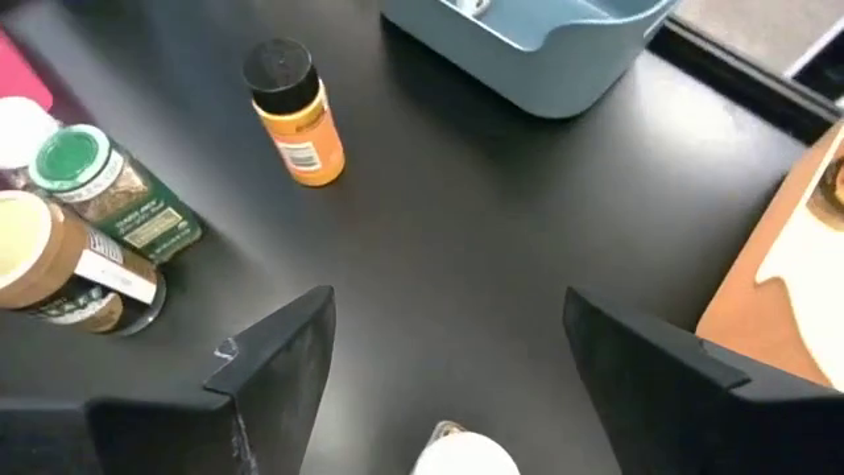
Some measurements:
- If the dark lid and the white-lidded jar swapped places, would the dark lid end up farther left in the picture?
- no
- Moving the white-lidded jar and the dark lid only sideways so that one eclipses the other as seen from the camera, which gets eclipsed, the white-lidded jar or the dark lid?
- the dark lid
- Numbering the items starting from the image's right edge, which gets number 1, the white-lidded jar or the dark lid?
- the white-lidded jar
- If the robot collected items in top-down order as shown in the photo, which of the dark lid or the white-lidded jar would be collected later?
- the white-lidded jar
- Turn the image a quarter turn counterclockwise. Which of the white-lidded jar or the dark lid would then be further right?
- the white-lidded jar
